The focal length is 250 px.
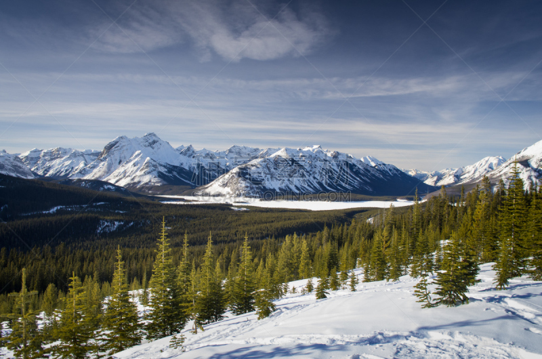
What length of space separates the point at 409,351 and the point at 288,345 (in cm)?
491

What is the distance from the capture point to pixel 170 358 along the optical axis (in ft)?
42.9

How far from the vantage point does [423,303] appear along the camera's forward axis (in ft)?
50.9

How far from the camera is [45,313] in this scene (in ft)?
178

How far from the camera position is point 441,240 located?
65625 mm

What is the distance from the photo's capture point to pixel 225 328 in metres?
21.2

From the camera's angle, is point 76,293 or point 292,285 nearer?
point 76,293

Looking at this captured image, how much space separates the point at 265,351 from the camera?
35.6 ft

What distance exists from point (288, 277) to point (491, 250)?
39557 mm

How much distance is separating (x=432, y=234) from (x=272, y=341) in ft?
177

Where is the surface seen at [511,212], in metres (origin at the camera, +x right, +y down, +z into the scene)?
(27.18, 3.72, 27.77)

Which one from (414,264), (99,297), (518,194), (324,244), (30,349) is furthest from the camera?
(324,244)

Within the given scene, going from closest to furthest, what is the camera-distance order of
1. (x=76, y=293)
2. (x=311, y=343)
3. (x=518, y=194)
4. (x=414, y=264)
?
1. (x=311, y=343)
2. (x=76, y=293)
3. (x=518, y=194)
4. (x=414, y=264)

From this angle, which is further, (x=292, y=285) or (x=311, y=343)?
(x=292, y=285)

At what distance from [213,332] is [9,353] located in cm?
3960

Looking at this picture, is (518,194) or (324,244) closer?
(518,194)

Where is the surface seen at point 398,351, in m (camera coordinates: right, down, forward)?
(4.92, 6.65, 9.46)

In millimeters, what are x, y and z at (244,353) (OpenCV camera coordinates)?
(-1206, 7835, 11062)

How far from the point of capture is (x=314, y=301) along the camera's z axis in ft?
96.6

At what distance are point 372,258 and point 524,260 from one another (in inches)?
836

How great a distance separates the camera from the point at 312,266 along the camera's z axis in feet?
217

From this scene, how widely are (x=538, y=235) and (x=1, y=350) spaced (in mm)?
70292

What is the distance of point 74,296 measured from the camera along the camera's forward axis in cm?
1902
